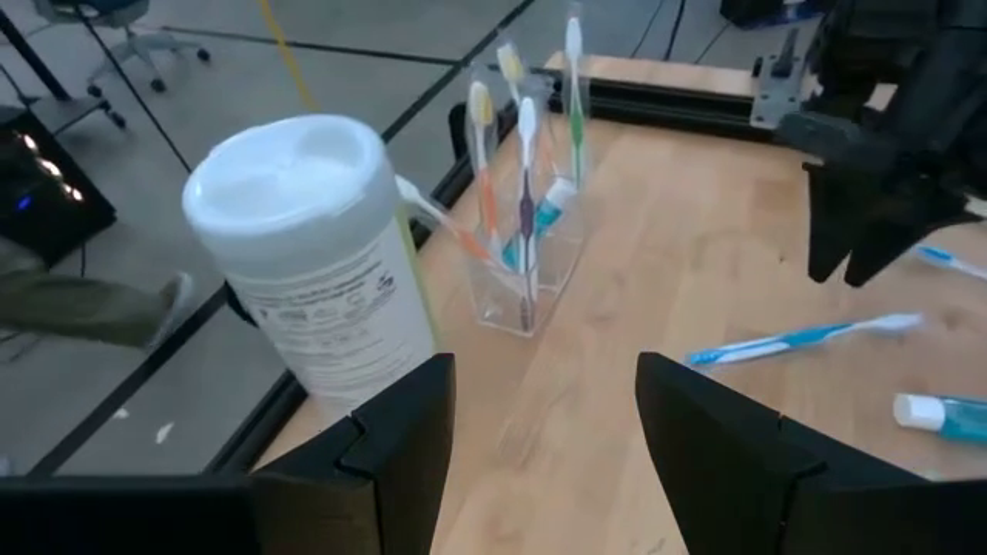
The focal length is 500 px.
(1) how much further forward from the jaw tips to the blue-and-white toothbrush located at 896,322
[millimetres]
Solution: 263
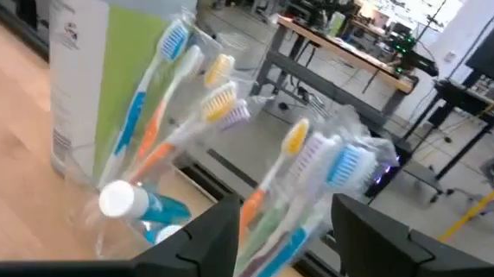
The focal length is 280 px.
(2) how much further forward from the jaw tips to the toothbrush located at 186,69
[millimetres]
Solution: 139
